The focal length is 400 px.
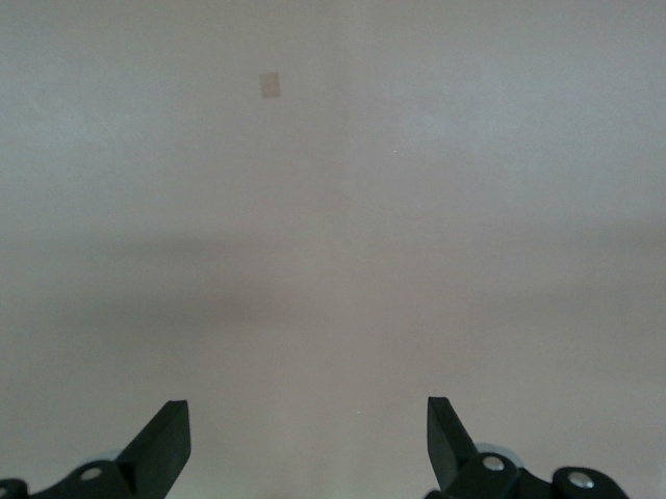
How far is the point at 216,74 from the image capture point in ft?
1.627

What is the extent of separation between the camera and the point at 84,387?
1.917 feet

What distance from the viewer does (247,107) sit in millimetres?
506

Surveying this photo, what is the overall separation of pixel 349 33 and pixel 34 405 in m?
0.680

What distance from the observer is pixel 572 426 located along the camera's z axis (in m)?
0.619

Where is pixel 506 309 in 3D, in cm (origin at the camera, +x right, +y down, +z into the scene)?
(24.2, 7.9, 57.3)

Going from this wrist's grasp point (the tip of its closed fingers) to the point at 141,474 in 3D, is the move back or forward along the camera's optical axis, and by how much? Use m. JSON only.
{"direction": "back", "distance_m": 0.049}

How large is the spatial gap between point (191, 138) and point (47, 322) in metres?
0.333

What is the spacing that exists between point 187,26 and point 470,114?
36.6 cm

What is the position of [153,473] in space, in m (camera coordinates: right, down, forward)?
(-0.055, 0.067, 0.121)

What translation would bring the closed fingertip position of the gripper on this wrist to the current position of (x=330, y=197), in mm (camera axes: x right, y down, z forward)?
(3, -137, 368)

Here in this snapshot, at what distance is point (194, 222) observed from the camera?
0.536 meters

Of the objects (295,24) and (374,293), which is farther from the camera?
(374,293)

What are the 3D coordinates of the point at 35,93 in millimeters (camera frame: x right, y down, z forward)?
(-372, -200, 495)

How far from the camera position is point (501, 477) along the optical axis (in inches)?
3.88

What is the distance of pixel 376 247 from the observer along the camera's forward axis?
0.549 metres

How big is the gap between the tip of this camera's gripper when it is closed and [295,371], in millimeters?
440

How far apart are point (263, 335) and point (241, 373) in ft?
0.227

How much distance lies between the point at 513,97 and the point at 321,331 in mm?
401

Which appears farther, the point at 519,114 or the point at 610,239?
the point at 610,239

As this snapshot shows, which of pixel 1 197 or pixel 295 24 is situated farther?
pixel 1 197

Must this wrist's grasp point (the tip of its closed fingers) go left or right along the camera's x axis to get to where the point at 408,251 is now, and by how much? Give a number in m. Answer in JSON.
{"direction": "right", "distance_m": 0.109}

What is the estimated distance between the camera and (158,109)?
1.651 feet

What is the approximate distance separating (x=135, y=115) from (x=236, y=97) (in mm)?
130

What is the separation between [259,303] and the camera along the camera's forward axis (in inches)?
22.17
